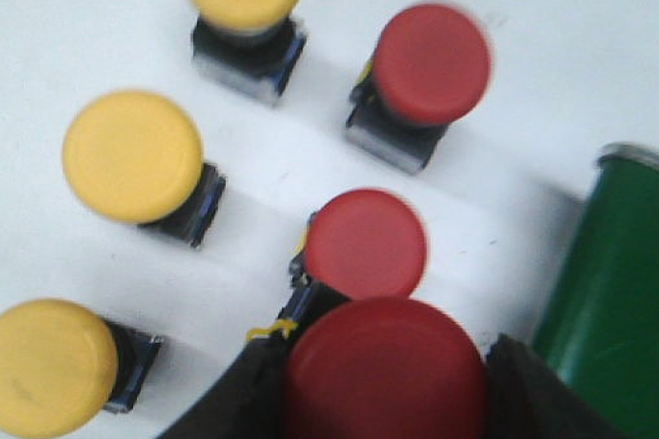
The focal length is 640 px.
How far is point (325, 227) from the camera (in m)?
0.193
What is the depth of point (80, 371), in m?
0.178
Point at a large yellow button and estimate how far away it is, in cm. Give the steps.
Pixel: (43, 364)
Endpoints: (43, 300), (43, 438)
Size in the image = 438 - 300 = 138 px
Physical size: about 3.8 cm
Depth = focal length * physical size / size in the image = 640 * 3.8 / 138 = 17.6 cm
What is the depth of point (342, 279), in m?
0.192
